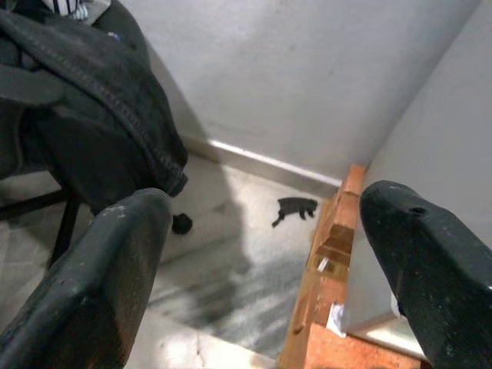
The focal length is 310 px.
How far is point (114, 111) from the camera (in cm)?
42.2
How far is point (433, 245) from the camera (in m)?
0.07
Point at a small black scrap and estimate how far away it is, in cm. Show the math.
Location: (290, 205)
Edge pixels: (278, 212), (317, 202)
Size in the image = sqrt((317 - 278)**2 + (212 - 202)**2) = 40 px
True size ~ 12.1 cm
Distance from the camera = focal length * true size / size in the image = 310 * 12.1 / 40 = 93.8 cm
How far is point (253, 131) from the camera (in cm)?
84.7
